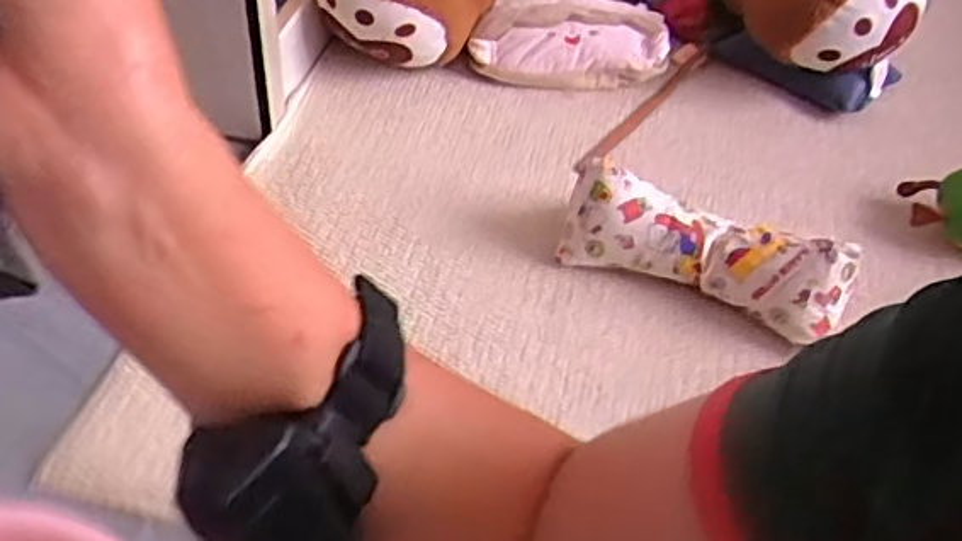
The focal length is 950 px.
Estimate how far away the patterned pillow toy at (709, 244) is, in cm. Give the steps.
Edges: (569, 205), (849, 299)
Actual size ~ 32.1 cm
Size in the image = sqrt((849 - 569)**2 + (299 - 205)**2) = 295 px
Depth = focal length * actual size / size in the image = 950 * 32.1 / 295 = 103.4 cm
